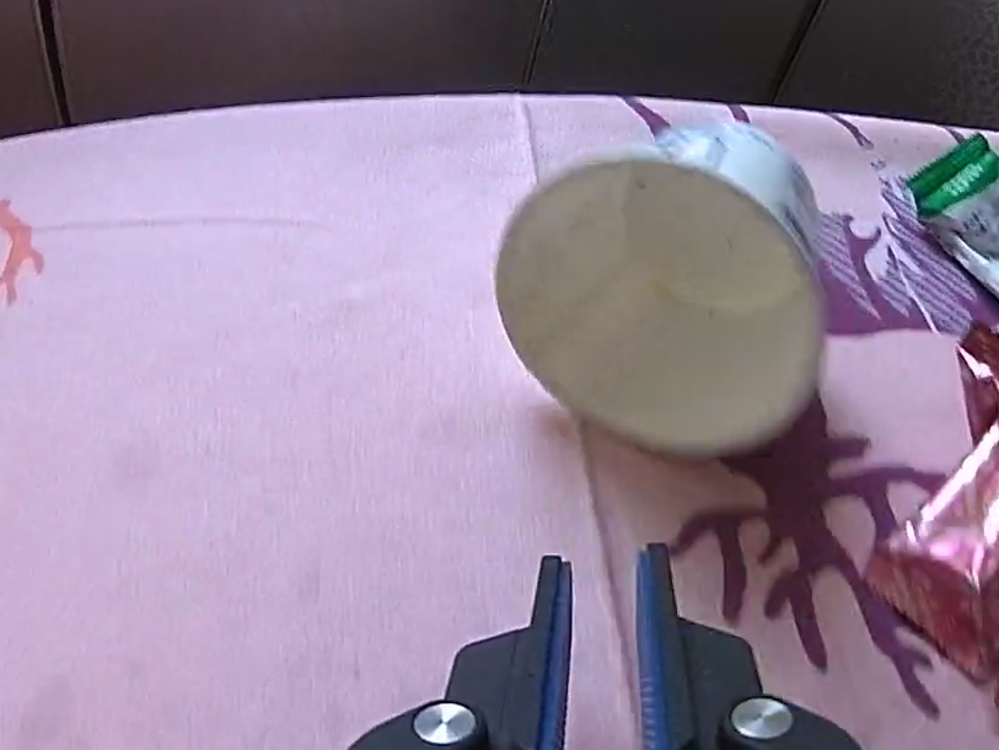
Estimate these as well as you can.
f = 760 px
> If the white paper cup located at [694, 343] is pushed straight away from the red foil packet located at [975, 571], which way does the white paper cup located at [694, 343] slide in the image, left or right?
left
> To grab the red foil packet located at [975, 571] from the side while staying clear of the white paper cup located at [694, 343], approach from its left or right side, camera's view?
right
